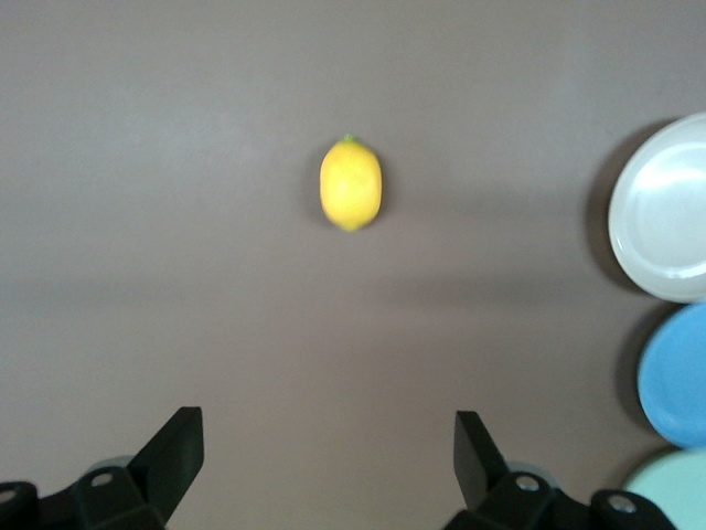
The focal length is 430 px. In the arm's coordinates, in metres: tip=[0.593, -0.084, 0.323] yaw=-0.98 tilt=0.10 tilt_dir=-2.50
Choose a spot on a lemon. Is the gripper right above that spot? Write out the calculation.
Lemon: at (351, 176)
Where the gripper would land: (346, 270)
Error right in the picture ≈ 0.007 m
Error up in the picture ≈ 0.102 m
Picture right, in the arm's axes = (cos(yaw), sin(yaw)) = (cos(-0.98), sin(-0.98)) = (0.557, -0.830)
Picture up, in the arm's axes = (-sin(yaw), cos(yaw)) = (0.830, 0.557)
Move = error right × picture right + error up × picture up = 0.007 × (0.557, -0.830) + 0.102 × (0.830, 0.557) = (0.089, 0.051) m
New position = tip + move = (0.593, -0.084) + (0.089, 0.051) = (0.682, -0.033) m
Distance to move = √(0.089² + 0.051²) = 0.103 m
Lined up (within 0.02 m)? 0.103 ≥ 0.02, so no
